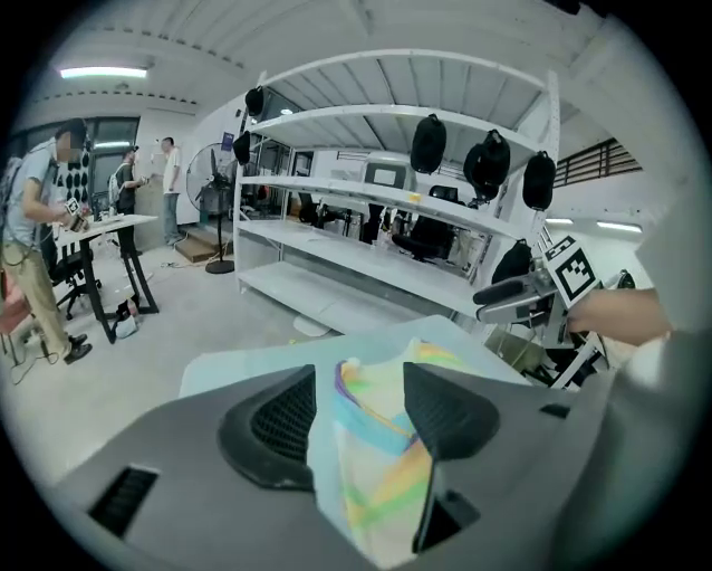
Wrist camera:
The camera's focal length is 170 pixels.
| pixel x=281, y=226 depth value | 132 cm |
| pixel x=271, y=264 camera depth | 175 cm |
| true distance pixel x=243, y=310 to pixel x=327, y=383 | 135 cm |
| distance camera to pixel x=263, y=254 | 203 cm |
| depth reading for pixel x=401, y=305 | 154 cm |
